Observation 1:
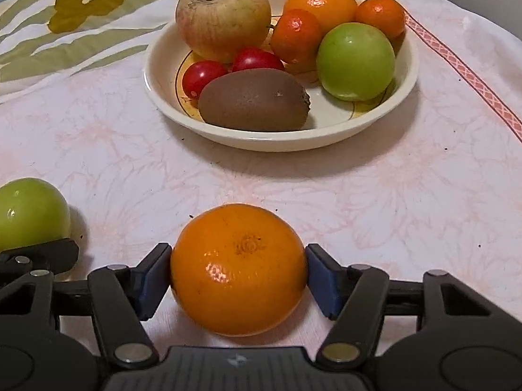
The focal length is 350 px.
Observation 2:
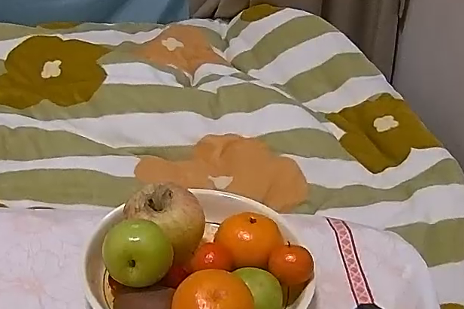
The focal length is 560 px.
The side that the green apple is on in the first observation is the right.
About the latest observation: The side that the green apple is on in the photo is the left.
